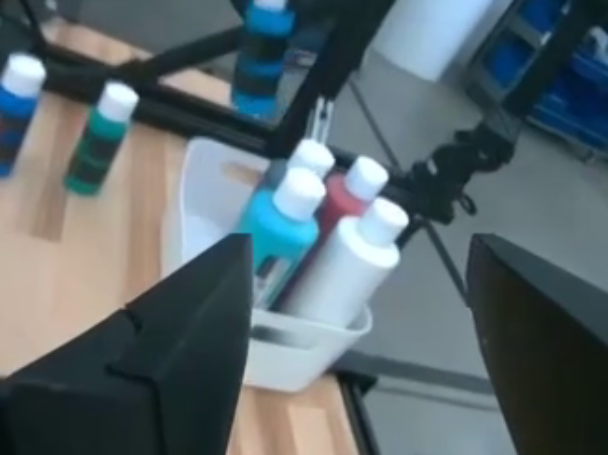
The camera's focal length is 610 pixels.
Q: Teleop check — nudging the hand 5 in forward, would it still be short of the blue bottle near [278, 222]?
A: yes
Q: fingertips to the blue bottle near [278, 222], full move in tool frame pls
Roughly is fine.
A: left 3 cm, then down 11 cm, then forward 24 cm
